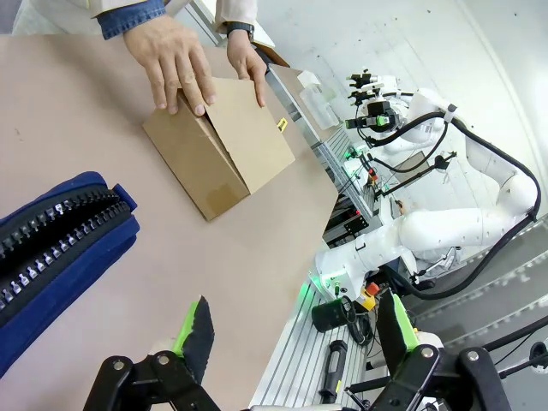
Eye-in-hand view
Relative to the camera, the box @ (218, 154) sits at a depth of 0.401 meters.
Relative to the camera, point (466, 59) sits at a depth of 2.550 meters.
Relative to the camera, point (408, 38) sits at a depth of 2.650 meters.
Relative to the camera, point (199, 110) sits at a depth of 0.381 meters.
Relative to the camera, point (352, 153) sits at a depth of 2.299 meters.
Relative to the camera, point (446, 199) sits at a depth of 3.249 meters.
